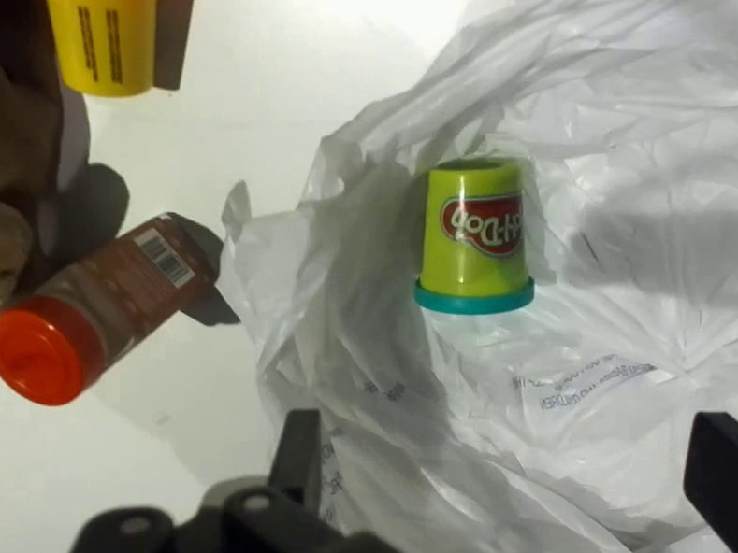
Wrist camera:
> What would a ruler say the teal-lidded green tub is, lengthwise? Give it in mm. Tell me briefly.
It measures roughly 60mm.
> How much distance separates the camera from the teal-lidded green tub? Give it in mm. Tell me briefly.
I'd say 267mm.
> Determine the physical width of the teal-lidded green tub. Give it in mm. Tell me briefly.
roughly 39mm
